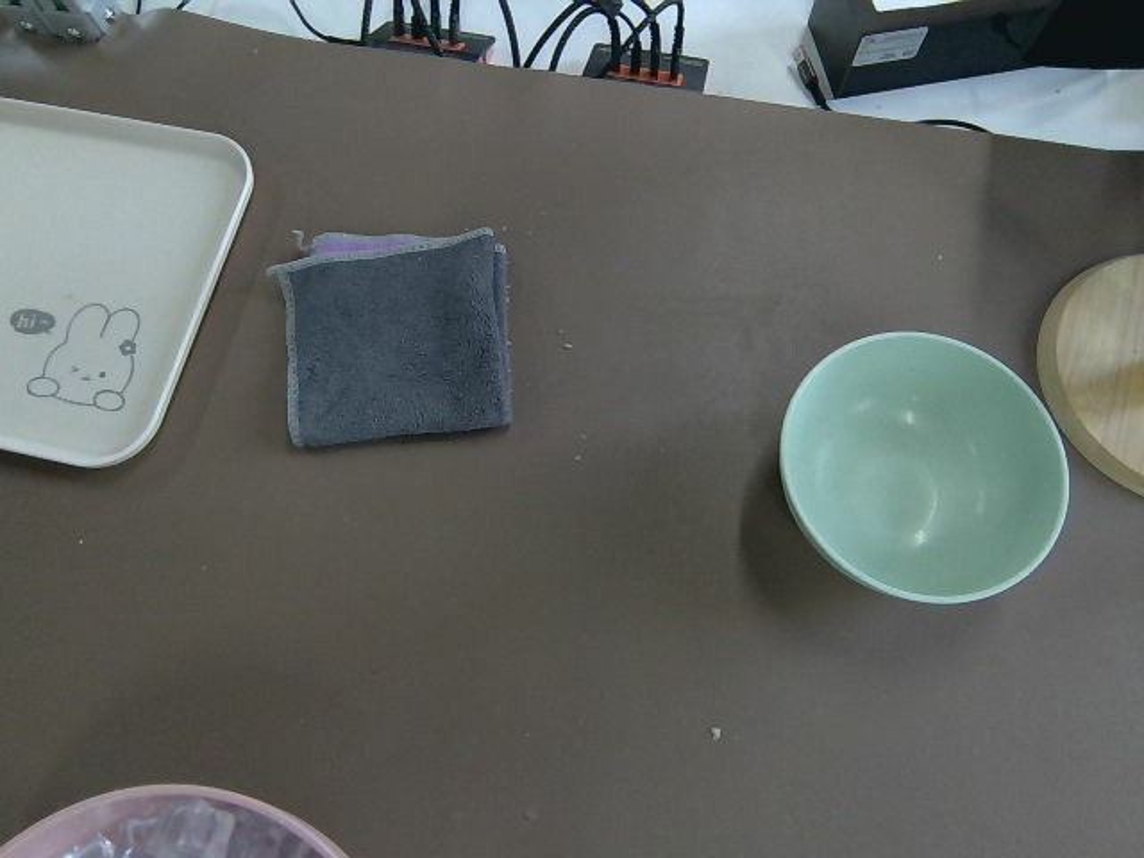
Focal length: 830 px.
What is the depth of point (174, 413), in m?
0.469
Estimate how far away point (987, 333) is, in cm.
47.5
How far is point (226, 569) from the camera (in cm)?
43.9
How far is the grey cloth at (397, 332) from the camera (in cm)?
47.5
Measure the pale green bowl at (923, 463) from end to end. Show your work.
Actual size ≈ 13.3 cm
Endpoints: (782, 467), (1066, 467)
Apparent size = 1066 - 782 = 284 px
